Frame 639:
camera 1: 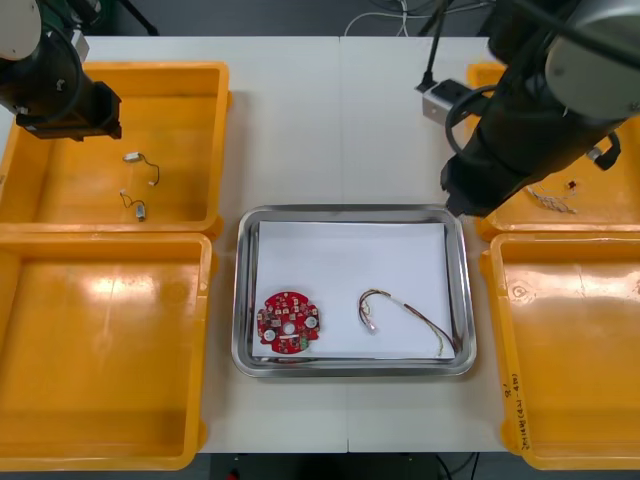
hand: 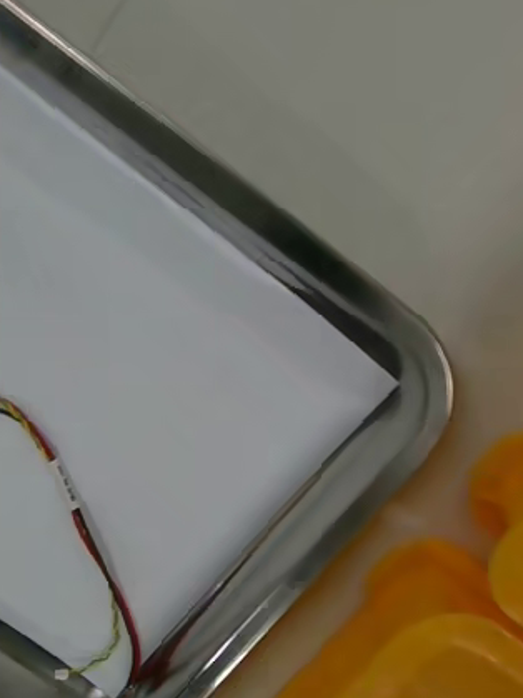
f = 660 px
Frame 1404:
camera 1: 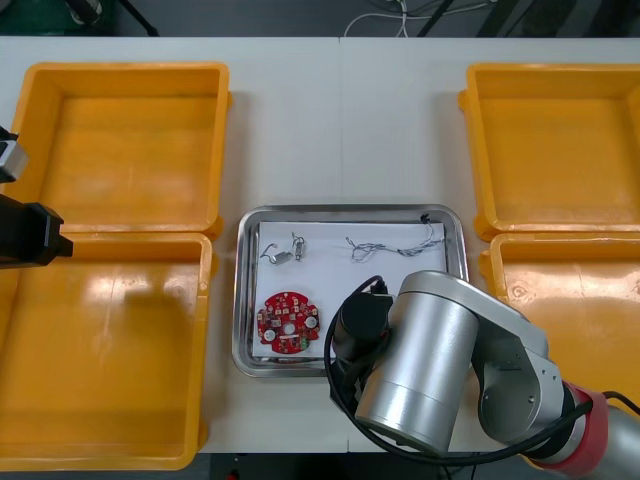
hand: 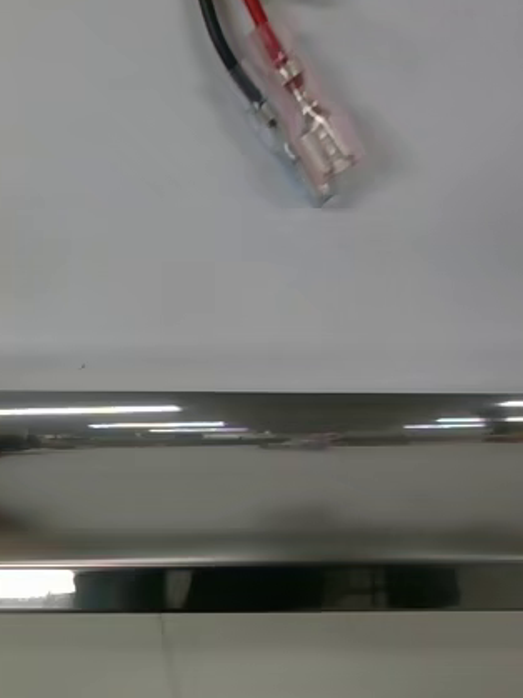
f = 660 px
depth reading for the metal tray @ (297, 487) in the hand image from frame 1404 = 11.1 cm
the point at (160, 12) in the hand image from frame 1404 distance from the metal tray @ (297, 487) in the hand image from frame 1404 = 7.5 cm
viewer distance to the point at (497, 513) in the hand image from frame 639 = 26.1 cm
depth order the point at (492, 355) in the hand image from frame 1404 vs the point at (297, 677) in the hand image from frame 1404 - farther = the point at (297, 677) in the hand image from frame 1404
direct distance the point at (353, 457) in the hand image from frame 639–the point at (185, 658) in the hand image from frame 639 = 12.5 cm
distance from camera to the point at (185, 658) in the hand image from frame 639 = 29.0 cm
